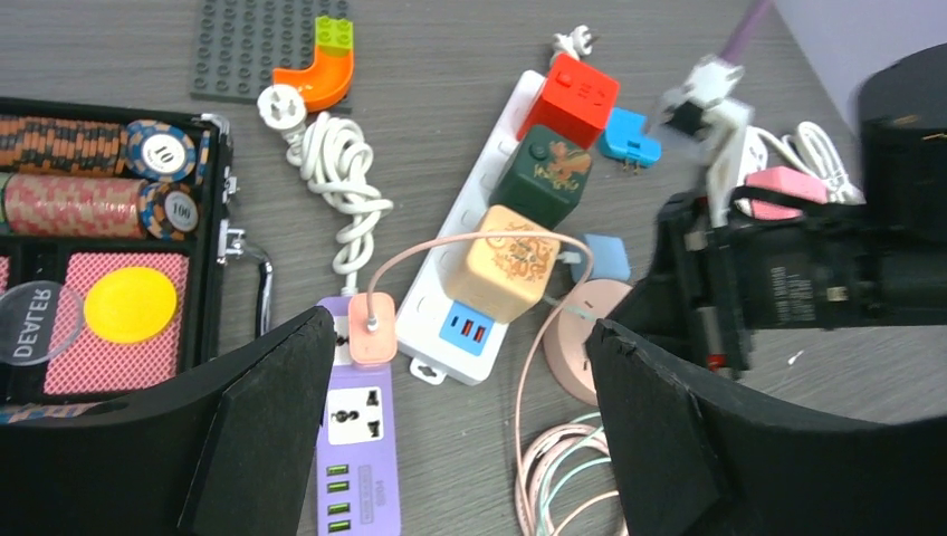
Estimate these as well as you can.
**Question:** Compared with the purple power strip at (356, 452), does the blue plug at (625, 145) need the focus ring turned more toward minimum focus?
**Answer:** no

**Question:** To guide a person at the camera from the blue plug at (625, 145) to the purple power strip at (356, 452), do I say go right or left?
**Answer:** left

**Question:** Sorting the purple power strip at (356, 452) and the green cube at (544, 178) by pixel x in descending order, which comes first, the purple power strip at (356, 452) or the green cube at (544, 178)?
**Answer:** the green cube

**Question:** Should someone behind the camera, looking the same way, grab the blue plug at (625, 145) with their left or right hand to avoid reaching across their body?
**Answer:** right

**Question:** With a dark bar growing down from the image's top, would the blue plug at (625, 145) stay uncovered longer than the purple power strip at (356, 452)?
**Answer:** no

